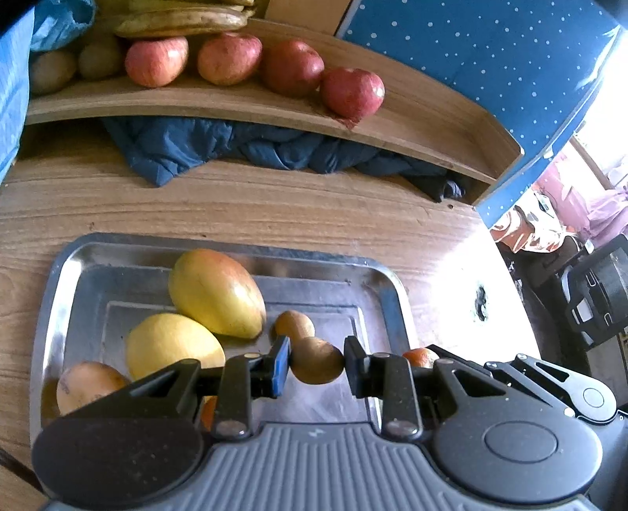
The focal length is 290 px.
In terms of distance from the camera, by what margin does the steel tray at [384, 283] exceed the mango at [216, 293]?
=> 10.2 cm
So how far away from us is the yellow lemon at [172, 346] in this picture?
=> 13.7 cm
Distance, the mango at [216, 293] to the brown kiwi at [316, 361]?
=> 7.3 cm
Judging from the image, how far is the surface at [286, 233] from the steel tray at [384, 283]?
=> 10.3 cm
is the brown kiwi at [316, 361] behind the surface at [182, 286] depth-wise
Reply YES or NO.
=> NO
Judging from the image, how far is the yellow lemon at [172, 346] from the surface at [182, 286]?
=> 4.0 cm
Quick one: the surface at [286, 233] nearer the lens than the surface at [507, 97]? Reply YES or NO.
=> YES
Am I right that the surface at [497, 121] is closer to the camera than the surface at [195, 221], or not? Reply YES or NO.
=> NO
